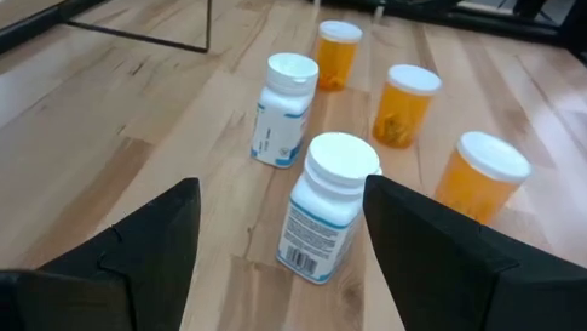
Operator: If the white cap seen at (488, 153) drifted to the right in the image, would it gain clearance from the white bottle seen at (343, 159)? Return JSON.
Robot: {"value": "yes"}
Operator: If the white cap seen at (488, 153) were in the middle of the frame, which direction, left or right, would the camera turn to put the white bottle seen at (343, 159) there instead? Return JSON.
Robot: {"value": "left"}
